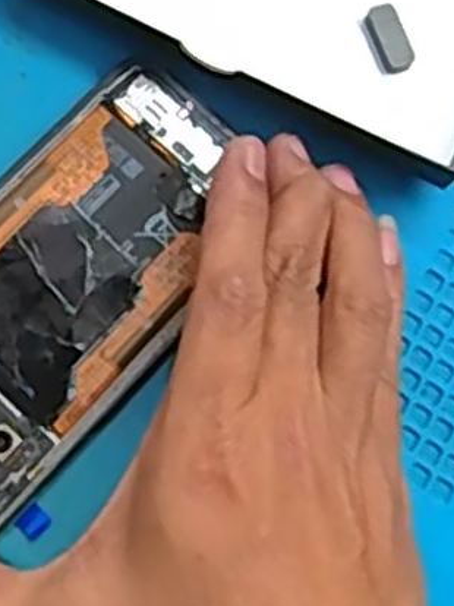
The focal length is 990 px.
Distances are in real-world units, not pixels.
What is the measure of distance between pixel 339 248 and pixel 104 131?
0.086 metres

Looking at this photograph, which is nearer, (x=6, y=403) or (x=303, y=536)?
(x=303, y=536)

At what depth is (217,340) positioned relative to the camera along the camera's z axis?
27.8 centimetres

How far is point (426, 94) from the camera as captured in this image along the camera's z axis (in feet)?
1.106

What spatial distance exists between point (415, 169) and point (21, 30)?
142 mm

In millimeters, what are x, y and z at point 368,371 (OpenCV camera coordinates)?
(40, 19, 295)

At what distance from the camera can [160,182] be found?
32.5 cm

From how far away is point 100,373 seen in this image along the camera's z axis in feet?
1.020

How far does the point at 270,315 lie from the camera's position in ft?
0.951

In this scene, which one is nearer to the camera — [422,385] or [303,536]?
[303,536]

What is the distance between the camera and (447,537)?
32.6 cm

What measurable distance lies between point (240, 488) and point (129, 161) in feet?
0.376

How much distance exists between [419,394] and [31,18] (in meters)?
0.182

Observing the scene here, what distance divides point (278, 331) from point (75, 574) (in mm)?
87

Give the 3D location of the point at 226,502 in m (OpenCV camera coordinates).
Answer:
(-0.001, 0.051, 0.266)

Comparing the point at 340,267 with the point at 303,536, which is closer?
the point at 303,536

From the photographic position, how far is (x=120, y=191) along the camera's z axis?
32.2 centimetres

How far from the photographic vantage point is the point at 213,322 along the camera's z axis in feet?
0.915

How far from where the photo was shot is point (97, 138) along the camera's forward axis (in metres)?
0.322

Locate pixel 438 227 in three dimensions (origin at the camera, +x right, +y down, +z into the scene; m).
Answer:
(0.071, -0.026, 0.340)
